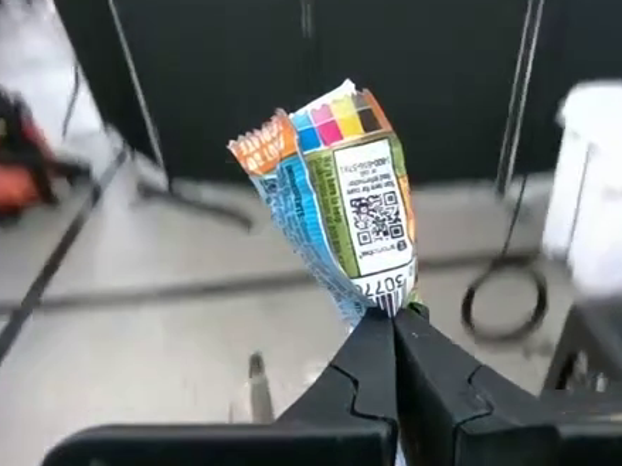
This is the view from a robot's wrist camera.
Answer this for the image: the point at (498, 71) closer to the camera than the granola bar at (337, 194)? Yes or no? no
What's the camera depth reading for the point at (592, 16)? [m] approx. 1.78 m
The point at (220, 129) is how far from the camera? [m] approx. 2.21 m
Roughly how far is the granola bar at (337, 194) from the point at (220, 129) in the actual scene? [m] approx. 2.20 m
